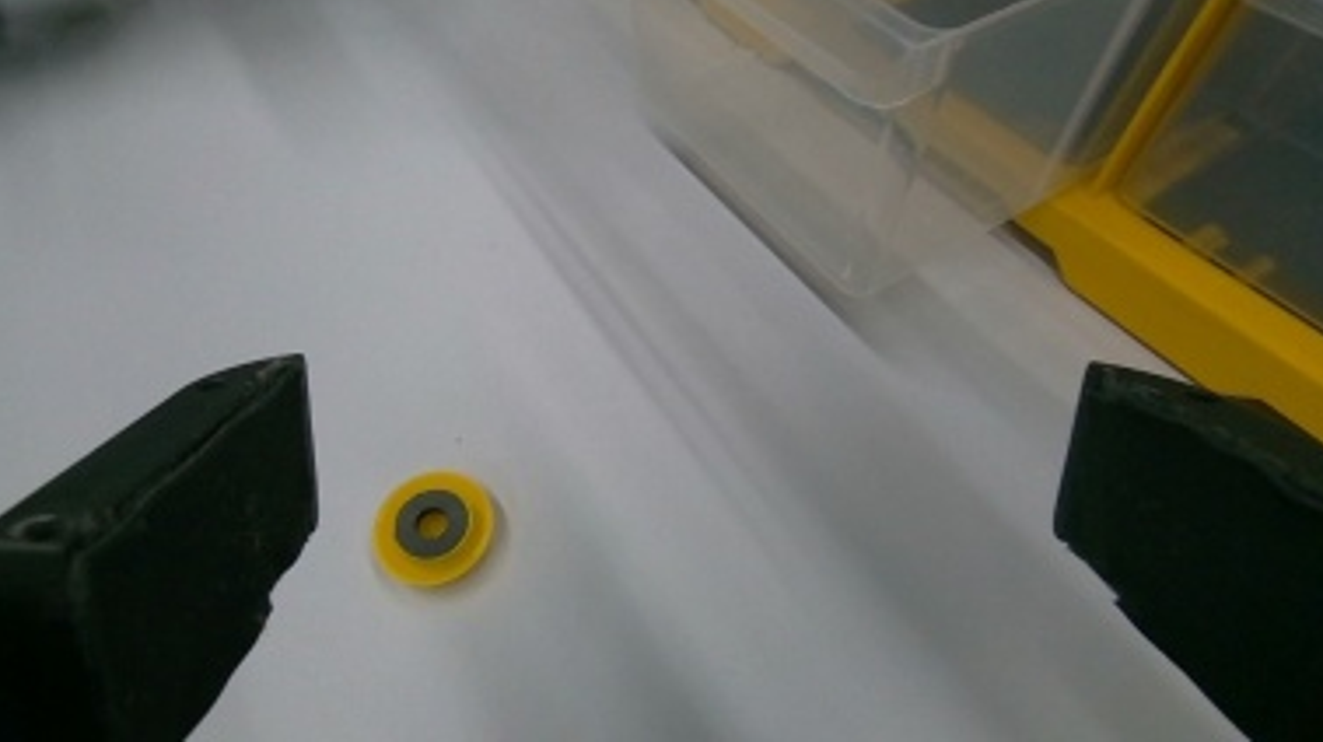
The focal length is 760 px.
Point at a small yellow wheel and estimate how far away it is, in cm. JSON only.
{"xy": [435, 516], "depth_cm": 19.3}
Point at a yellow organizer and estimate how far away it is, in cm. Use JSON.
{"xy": [1156, 260], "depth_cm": 21.1}
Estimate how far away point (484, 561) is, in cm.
18.7
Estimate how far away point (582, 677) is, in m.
0.170
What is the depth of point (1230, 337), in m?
0.199
